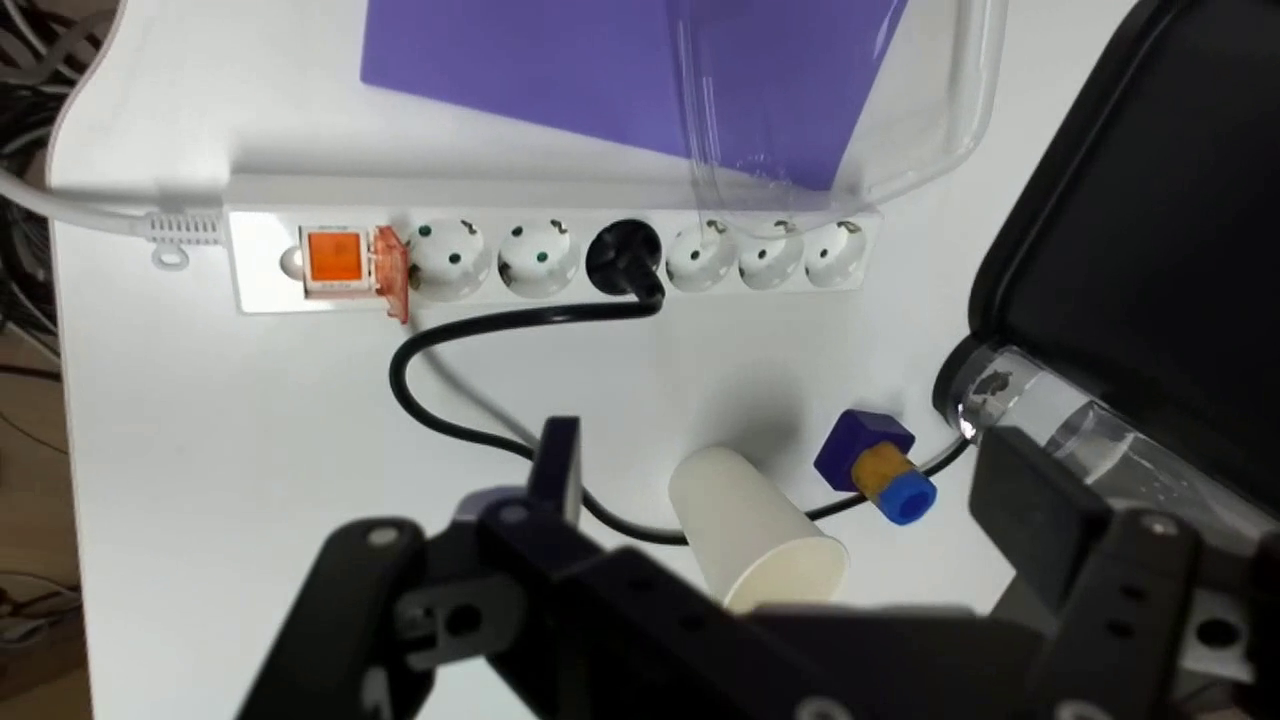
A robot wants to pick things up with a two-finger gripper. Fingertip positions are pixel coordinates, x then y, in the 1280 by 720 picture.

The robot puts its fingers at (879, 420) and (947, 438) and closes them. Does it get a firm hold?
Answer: No

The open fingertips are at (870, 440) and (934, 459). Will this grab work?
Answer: No

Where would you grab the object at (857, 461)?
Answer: [[844, 509], [930, 445]]

